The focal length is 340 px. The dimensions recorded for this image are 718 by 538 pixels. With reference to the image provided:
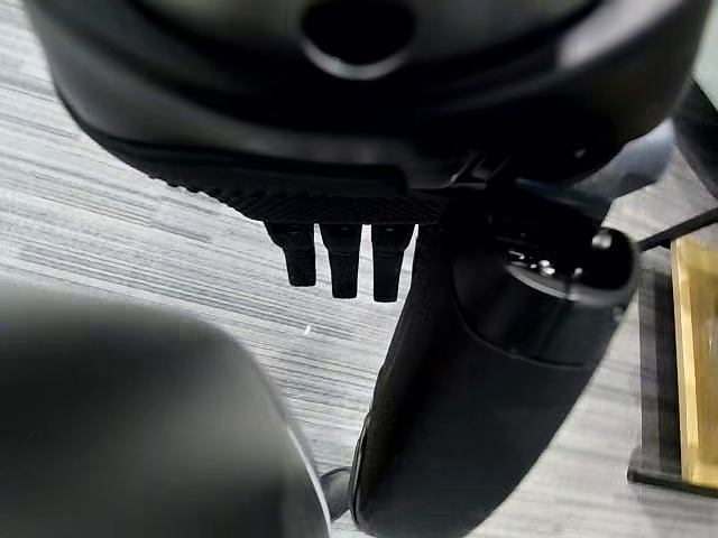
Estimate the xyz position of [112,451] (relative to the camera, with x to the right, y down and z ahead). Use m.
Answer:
(-0.093, 0.061, 0.121)

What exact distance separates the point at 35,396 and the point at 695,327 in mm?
997

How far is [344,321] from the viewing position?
597 mm

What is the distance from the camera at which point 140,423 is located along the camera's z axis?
133 millimetres

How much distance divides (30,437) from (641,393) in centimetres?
91.7

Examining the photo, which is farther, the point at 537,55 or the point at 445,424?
the point at 445,424

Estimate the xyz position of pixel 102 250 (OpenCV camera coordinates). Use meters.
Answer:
(-0.413, -0.045, 0.519)

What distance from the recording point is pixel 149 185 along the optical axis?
0.56 meters

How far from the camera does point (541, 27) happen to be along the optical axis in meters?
0.04

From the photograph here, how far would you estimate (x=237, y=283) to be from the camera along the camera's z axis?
1.817ft

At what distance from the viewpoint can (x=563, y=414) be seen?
2.55 inches

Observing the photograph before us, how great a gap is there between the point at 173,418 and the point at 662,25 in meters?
0.17

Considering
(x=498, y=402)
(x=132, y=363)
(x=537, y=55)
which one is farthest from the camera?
(x=132, y=363)

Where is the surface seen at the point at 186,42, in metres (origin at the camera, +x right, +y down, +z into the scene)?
(-0.021, -0.026, 0.038)

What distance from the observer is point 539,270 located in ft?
0.15

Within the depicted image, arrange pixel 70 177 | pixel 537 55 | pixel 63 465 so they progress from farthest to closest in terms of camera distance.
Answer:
pixel 70 177 > pixel 63 465 > pixel 537 55

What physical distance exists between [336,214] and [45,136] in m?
0.74

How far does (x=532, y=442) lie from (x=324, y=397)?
1.705 ft

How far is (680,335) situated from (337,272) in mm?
864

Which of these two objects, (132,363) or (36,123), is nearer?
(132,363)

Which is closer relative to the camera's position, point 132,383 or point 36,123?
point 132,383

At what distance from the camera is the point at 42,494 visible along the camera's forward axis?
0.340 ft

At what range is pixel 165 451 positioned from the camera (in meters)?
0.13
